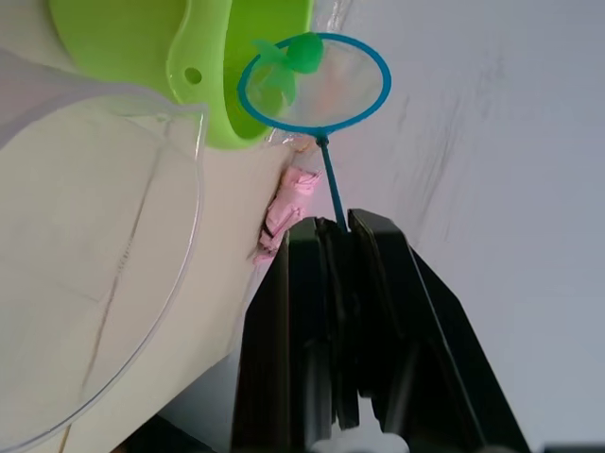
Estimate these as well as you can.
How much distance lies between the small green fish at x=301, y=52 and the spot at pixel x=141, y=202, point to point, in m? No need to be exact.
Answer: 0.18 m or so.
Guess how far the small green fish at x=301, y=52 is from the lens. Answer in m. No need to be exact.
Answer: Its depth is about 0.19 m.
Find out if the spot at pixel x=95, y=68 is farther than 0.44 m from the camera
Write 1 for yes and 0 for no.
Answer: 0
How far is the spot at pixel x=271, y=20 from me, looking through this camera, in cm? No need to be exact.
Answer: About 23 cm from the camera.
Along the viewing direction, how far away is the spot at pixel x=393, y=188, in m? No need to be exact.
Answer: Close to 0.66 m.
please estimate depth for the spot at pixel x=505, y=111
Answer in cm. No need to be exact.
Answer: It's roughly 63 cm from the lens.
